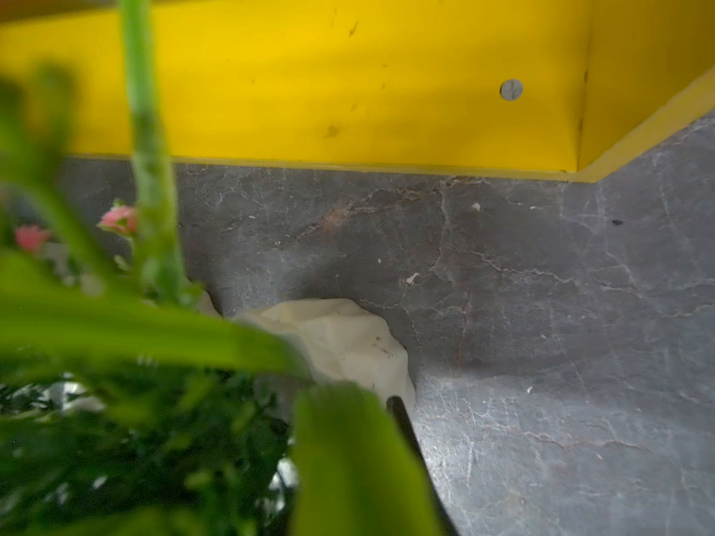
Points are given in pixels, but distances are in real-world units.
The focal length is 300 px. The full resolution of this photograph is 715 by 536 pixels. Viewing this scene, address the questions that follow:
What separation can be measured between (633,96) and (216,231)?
209mm

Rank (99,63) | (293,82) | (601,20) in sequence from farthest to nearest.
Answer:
(99,63) > (293,82) > (601,20)

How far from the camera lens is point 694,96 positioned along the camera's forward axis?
0.074 meters

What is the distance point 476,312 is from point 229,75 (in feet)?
0.646

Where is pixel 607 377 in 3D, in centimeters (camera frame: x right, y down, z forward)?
(11.2, 4.6, 13.5)

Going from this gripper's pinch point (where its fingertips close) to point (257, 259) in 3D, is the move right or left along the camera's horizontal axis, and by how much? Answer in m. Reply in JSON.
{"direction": "left", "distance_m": 0.063}

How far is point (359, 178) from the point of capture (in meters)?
0.171

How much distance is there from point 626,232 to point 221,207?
0.221 metres

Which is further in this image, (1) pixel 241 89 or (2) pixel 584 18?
(1) pixel 241 89

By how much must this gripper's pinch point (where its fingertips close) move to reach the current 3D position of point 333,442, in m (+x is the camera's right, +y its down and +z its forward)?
(-0.006, -0.016, -0.037)

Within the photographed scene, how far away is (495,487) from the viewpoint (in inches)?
5.74

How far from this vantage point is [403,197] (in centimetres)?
16.4

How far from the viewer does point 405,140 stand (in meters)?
0.155

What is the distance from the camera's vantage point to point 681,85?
7.3cm

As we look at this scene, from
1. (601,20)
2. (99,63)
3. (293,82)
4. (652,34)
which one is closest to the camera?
(652,34)

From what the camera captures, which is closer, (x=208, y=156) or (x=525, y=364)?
(x=525, y=364)

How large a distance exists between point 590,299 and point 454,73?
0.120 metres

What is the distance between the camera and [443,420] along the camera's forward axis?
15.4cm

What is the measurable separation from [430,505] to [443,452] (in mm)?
105

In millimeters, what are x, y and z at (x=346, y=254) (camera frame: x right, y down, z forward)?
(-6, -8, 171)

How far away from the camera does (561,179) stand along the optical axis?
141 millimetres

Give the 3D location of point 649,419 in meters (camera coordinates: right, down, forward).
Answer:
(0.126, 0.061, 0.130)

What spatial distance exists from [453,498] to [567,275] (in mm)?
115

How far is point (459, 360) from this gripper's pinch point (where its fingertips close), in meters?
0.075

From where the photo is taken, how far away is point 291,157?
173 millimetres

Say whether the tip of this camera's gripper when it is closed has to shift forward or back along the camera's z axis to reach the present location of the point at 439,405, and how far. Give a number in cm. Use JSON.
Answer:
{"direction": "forward", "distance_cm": 5.8}

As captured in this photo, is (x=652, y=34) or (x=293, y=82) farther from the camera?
(x=293, y=82)
